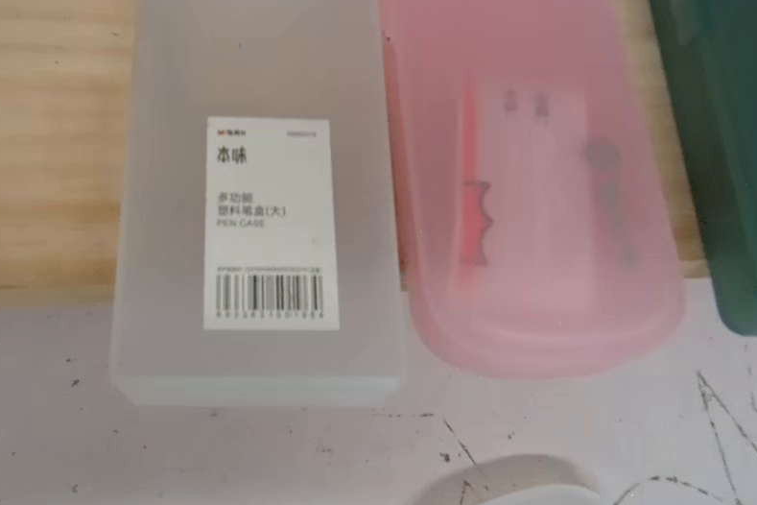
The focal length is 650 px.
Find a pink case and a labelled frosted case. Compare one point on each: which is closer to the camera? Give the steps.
Pink case: at (534, 230), depth ~ 17.5 cm
Labelled frosted case: at (260, 310), depth ~ 15.3 cm
Depths: 15.3 < 17.5
Closer: labelled frosted case
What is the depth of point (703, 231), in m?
0.20
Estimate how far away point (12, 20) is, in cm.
20.4
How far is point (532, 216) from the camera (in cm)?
17.7
